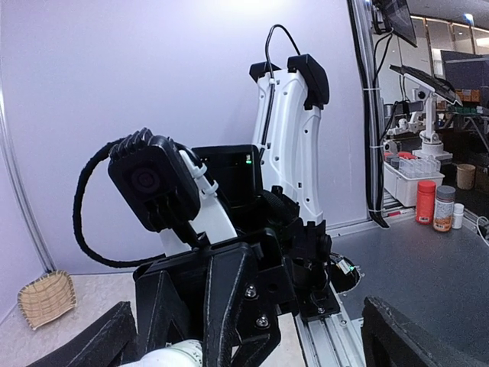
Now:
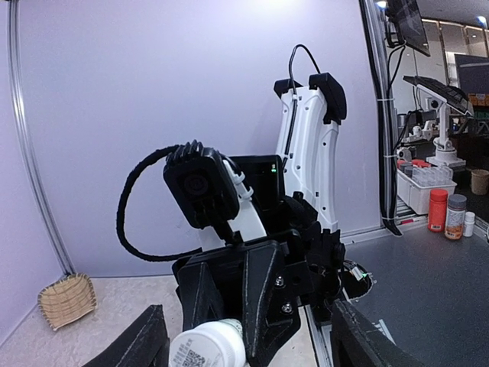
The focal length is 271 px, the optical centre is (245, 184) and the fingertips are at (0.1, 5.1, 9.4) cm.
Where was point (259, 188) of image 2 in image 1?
[233, 182]
